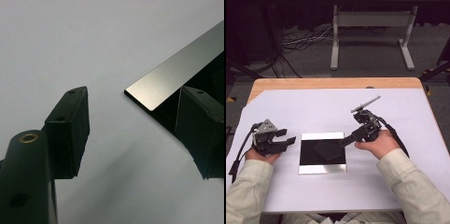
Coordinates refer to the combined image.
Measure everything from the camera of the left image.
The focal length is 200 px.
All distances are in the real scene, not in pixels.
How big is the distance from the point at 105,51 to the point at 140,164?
4.48 inches

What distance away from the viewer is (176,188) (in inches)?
5.01

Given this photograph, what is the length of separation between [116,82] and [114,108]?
2.7 centimetres

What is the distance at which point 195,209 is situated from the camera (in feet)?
0.395

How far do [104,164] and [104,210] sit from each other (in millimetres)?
28

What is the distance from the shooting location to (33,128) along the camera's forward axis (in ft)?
0.485

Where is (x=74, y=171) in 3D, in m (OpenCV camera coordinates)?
(-0.015, 0.024, 0.083)

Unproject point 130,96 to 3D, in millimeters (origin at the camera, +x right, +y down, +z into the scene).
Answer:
(15, -13, 165)

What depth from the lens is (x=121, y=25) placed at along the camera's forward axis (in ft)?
0.721

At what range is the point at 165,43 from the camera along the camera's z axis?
0.206m

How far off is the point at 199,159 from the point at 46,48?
16.8 centimetres

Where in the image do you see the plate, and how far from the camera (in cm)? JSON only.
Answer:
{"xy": [184, 65], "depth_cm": 18.7}

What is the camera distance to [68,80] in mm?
174

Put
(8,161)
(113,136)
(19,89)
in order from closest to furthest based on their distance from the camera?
(8,161) → (113,136) → (19,89)

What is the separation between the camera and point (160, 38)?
0.210 metres

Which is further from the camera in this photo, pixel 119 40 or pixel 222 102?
pixel 119 40

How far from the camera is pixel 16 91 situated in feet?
0.542

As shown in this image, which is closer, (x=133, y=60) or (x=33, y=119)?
(x=33, y=119)
